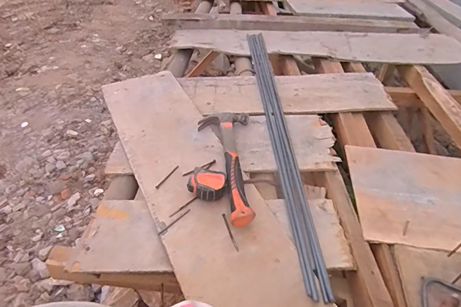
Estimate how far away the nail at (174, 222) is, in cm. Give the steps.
Edge pixels: (158, 235), (190, 209)
Actual size across the line of sight ≈ 7.3 cm
Apparent size = √((190 - 158)² + (235 - 209)²) = 41 px
Focal length ≈ 320 px
Distance = focal length × actual size / apparent size = 320 × 7.3 / 41 = 57.0 cm
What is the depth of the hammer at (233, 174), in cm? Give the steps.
Edge pixels: (226, 113), (233, 226)
Actual size across the line of sight ≈ 23.7 cm
Apparent size = √((233 - 226)² + (226 - 113)²) = 113 px
Distance = focal length × actual size / apparent size = 320 × 23.7 / 113 = 67.1 cm
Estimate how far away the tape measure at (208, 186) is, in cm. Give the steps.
Edge pixels: (187, 180), (225, 188)
Actual size across the line of sight ≈ 7.3 cm
Apparent size = √((225 - 187)² + (188 - 180)²) = 39 px
Distance = focal length × actual size / apparent size = 320 × 7.3 / 39 = 59.9 cm
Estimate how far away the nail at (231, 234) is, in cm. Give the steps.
Edge pixels: (222, 213), (237, 251)
Actual size across the line of sight ≈ 7.1 cm
Apparent size = √((237 - 222)² + (251 - 213)²) = 41 px
Distance = focal length × actual size / apparent size = 320 × 7.1 / 41 = 55.4 cm
